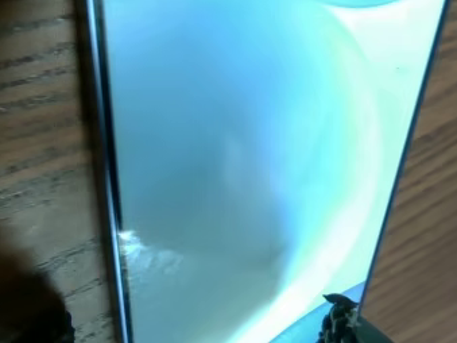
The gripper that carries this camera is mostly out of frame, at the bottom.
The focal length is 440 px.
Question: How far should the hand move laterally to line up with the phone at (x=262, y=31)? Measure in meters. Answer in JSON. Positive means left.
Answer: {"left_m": -0.014}

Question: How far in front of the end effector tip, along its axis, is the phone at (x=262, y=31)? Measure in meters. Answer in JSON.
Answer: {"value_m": 0.008}

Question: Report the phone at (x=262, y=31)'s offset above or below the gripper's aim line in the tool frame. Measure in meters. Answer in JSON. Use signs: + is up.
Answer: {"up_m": 0.061}

